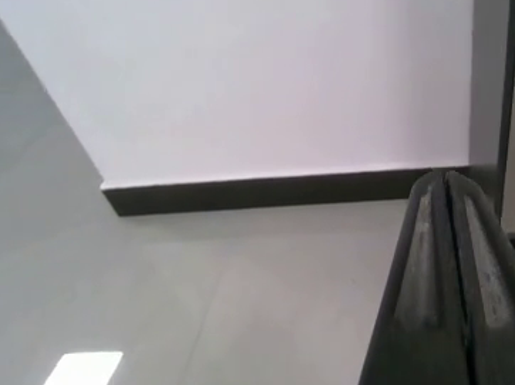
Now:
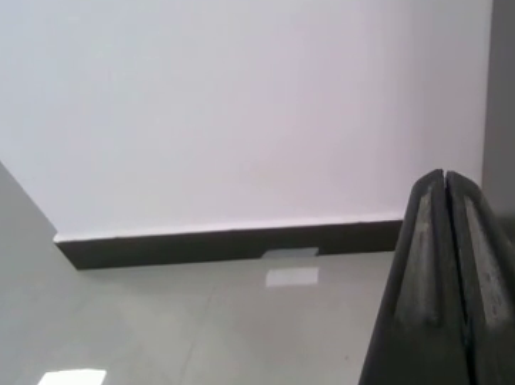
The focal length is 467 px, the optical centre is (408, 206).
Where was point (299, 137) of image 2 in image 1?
[314, 92]
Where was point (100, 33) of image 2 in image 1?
[154, 1]
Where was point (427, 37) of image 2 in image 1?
[420, 4]
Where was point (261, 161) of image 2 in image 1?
[281, 114]
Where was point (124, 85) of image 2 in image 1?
[171, 46]
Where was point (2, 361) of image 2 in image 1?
[62, 285]
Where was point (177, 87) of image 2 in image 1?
[214, 48]
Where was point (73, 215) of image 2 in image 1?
[119, 163]
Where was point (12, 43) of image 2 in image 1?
[83, 10]
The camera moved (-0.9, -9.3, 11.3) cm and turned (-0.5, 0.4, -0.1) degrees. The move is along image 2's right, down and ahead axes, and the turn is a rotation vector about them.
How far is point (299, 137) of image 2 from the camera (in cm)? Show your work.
Match in image 1: (314, 92)
Lens distortion: small
With the camera's turn undone = (314, 92) rotated by (0.5, -0.4, 0.1) degrees = (311, 87)
Disparity in y = 87 − 137 = -50 px
Pixels from centre = 87 − 206 = -119 px
Depth = (focal length × move down − pixels from centre × move ahead) / disparity = (467 × (-9.3) − (-119) × 11.3) / (-50) = (-4343.1 − (-1344.7)) / (-50) = -2998.4 / (-50) = 60.0 cm
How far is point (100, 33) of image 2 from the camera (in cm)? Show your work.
Match in image 1: (154, 1)
Lens distortion: small
With the camera's turn undone = (154, 1) rotated by (0.5, -0.4, 0.1) degrees = (149, -5)
Disparity in x = 149 − 100 = 49 px
Pixels from centre = 149 − 408 = -259 px
Depth = (focal length × move right − pixels from centre × move ahead) / disparity = (467 × (-0.9) − (-259) × 11.3) / 49 = (-420.3 − (-2926.7)) / 49 = 2506.4 / 49 = 51.2 cm
